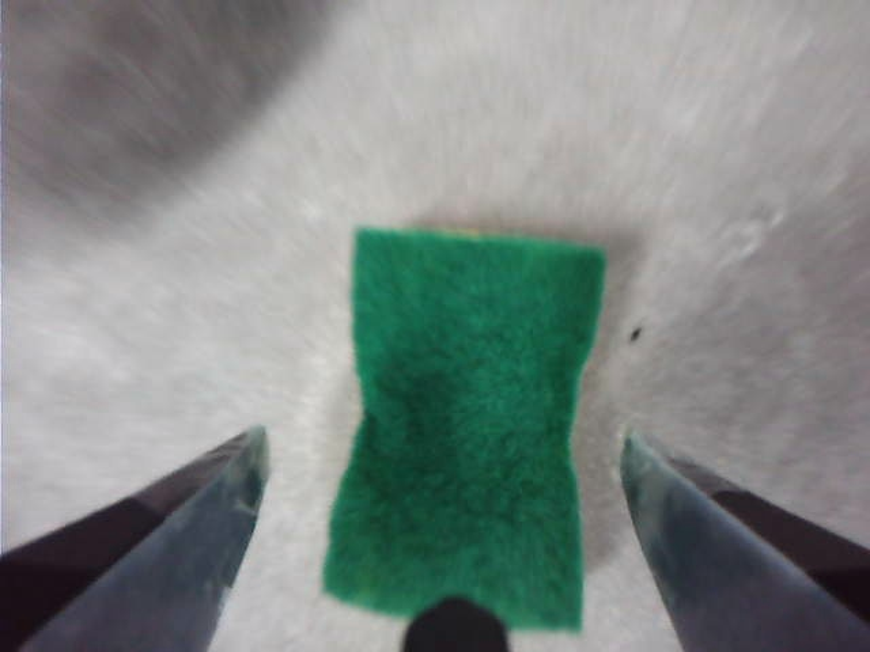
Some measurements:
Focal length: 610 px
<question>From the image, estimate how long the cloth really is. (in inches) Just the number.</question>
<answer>3.7</answer>
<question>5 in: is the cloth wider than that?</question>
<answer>No</answer>
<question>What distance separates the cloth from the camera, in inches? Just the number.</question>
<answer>6.3</answer>
